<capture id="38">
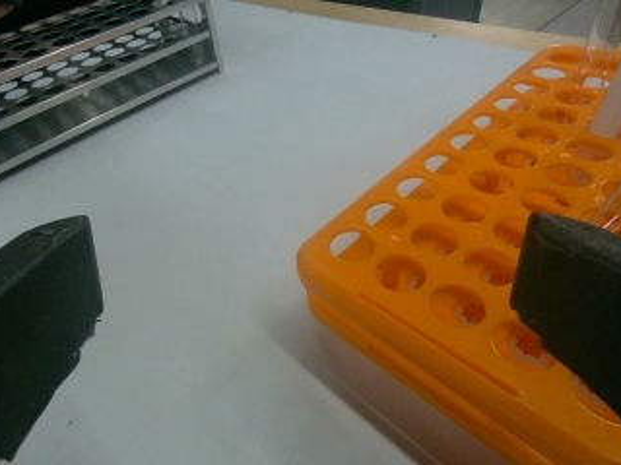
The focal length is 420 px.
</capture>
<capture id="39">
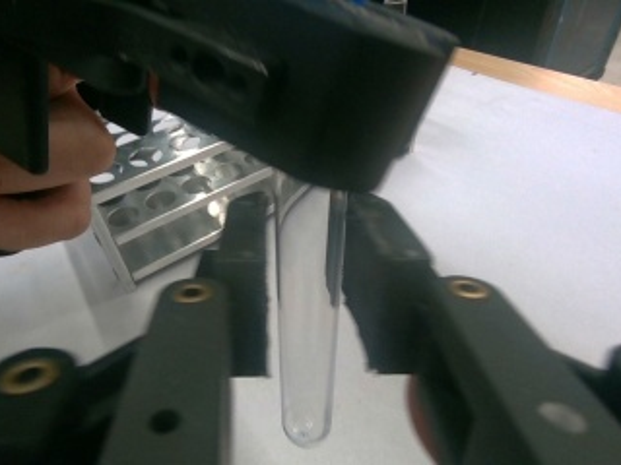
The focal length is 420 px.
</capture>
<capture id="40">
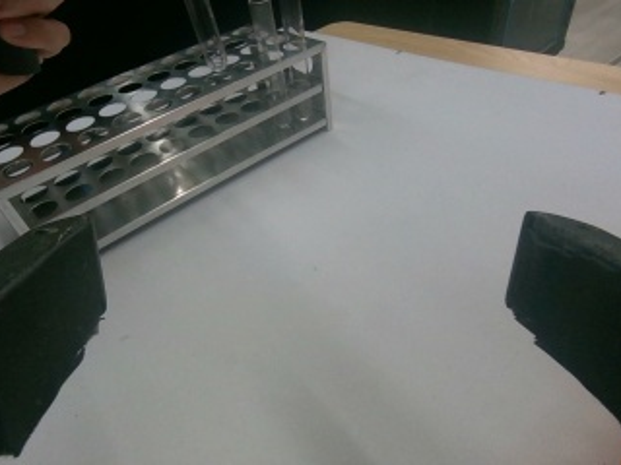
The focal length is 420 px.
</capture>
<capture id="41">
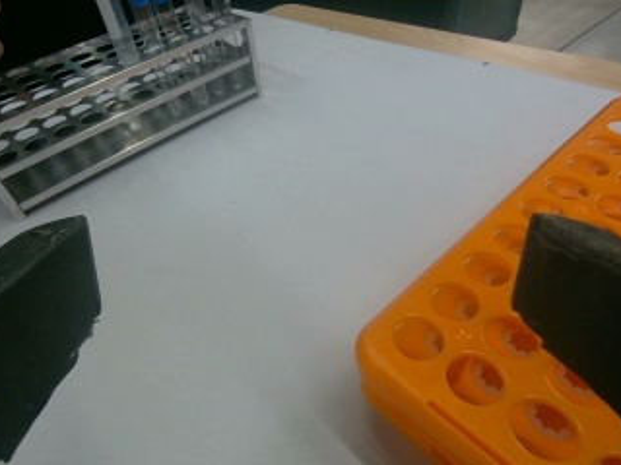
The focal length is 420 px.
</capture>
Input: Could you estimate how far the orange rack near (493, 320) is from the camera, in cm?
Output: Roughly 15.9 cm
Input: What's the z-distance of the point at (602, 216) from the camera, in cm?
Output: Roughly 19.1 cm
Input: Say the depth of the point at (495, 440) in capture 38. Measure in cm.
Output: Roughly 14.1 cm
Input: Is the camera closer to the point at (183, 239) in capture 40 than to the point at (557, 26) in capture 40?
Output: Yes
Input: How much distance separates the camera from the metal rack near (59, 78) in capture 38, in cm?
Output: Roughly 33.1 cm
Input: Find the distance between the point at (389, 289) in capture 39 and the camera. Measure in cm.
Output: Roughly 7.9 cm
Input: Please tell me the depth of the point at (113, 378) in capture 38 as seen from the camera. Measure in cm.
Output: Roughly 18.6 cm
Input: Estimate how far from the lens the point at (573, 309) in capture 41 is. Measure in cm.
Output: Roughly 7.7 cm
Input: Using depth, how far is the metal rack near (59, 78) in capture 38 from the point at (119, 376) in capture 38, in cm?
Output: Roughly 27.0 cm
